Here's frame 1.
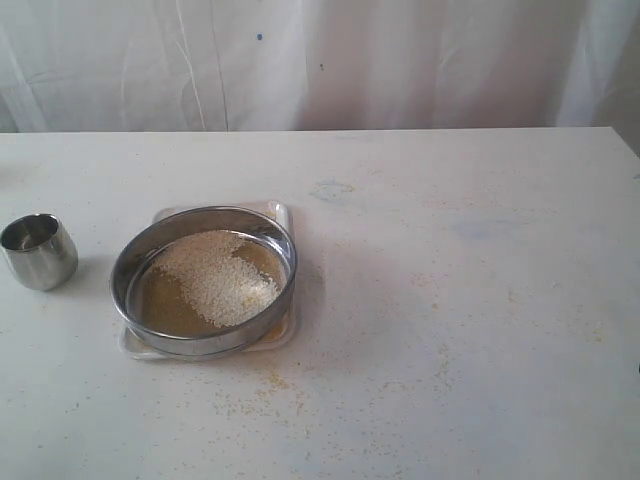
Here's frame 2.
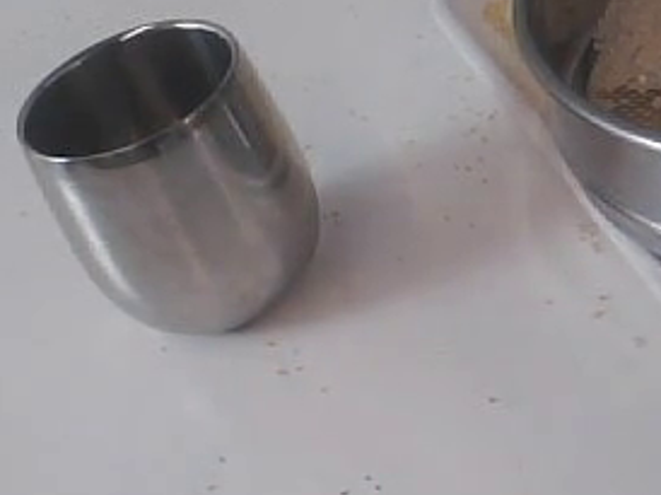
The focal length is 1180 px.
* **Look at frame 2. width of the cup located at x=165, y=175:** 7.1 cm
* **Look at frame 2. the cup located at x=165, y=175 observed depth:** 32.0 cm
